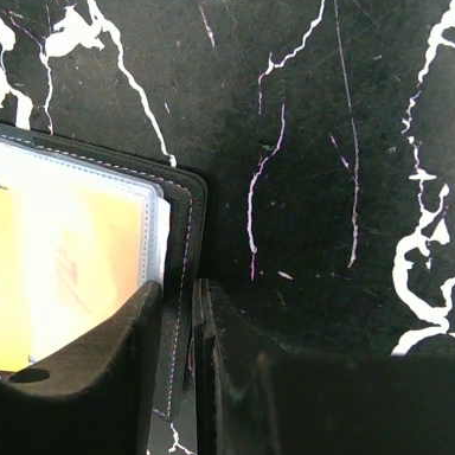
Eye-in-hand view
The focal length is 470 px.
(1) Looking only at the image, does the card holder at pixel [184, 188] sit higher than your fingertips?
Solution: Yes.
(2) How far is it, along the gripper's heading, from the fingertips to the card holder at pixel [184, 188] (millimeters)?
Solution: 13 millimeters along the approach axis.
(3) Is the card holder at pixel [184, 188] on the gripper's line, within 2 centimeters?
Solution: no
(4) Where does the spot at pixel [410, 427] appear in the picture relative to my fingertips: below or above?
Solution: In the picture, the spot at pixel [410, 427] is below the fingertips.
